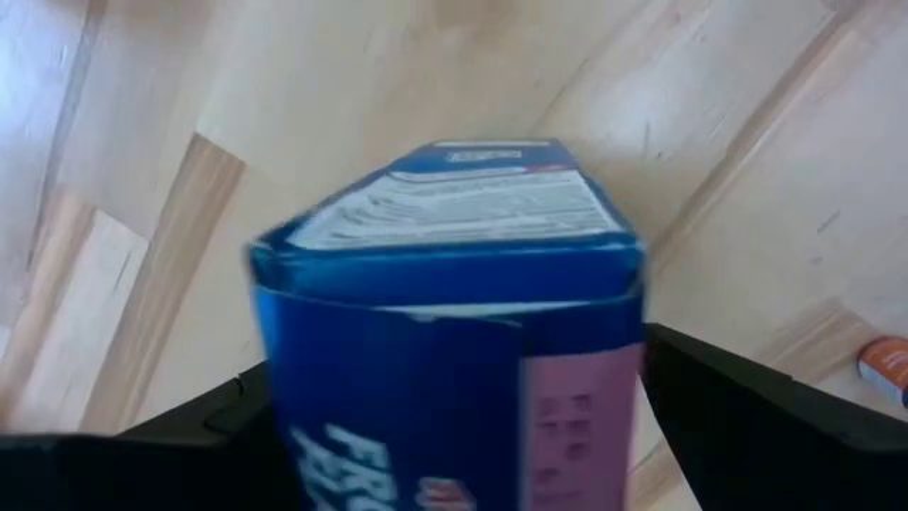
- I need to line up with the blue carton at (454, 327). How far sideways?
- left 1.0 cm
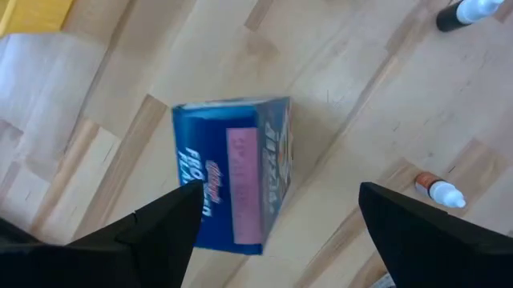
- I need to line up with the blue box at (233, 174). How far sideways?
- left 2.2 cm
